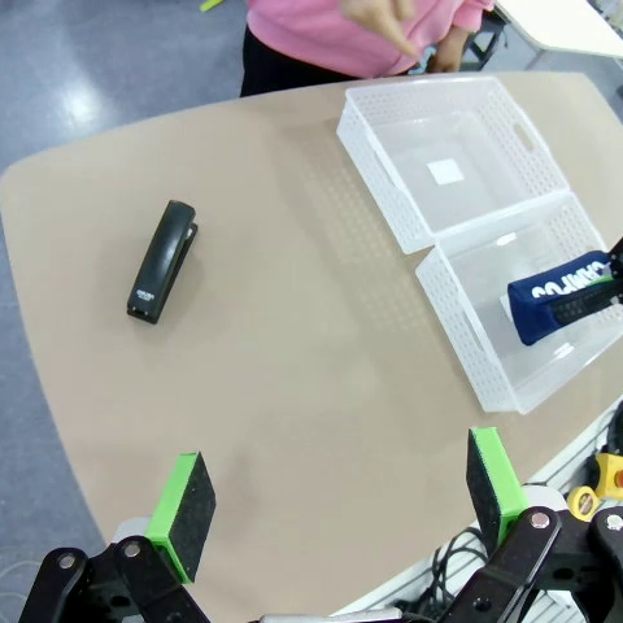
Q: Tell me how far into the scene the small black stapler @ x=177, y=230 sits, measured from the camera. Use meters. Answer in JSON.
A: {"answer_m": 0.437}
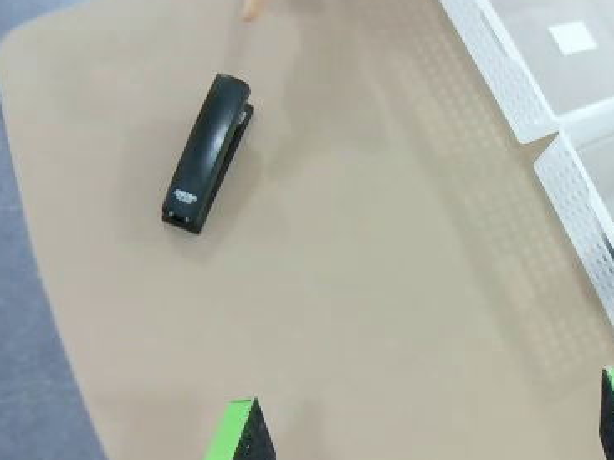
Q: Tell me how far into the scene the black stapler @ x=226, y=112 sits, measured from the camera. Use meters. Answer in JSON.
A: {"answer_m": 0.438}
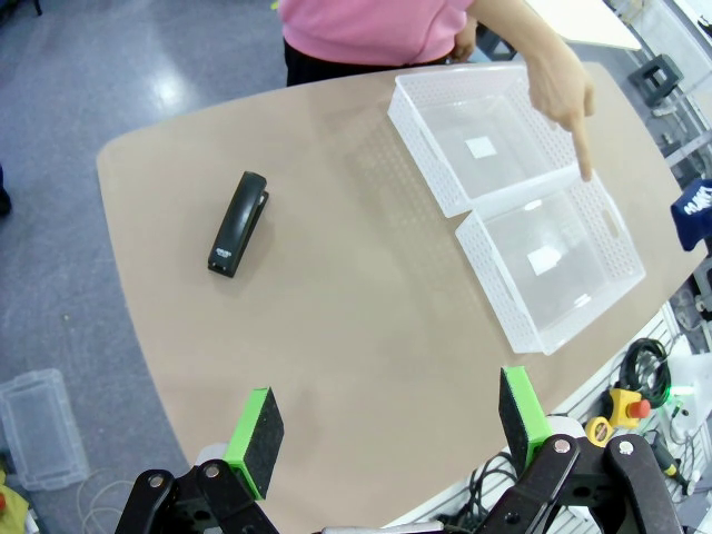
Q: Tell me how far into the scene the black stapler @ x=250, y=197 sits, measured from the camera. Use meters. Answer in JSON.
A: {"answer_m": 0.437}
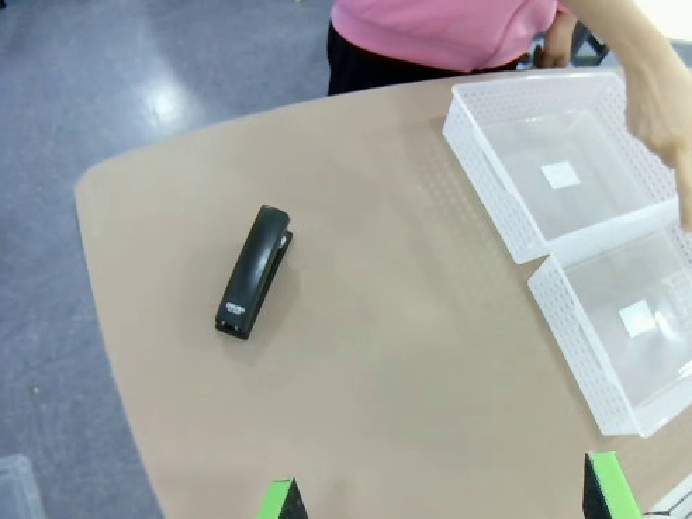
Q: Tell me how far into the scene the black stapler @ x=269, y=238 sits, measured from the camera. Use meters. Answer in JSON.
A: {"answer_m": 0.438}
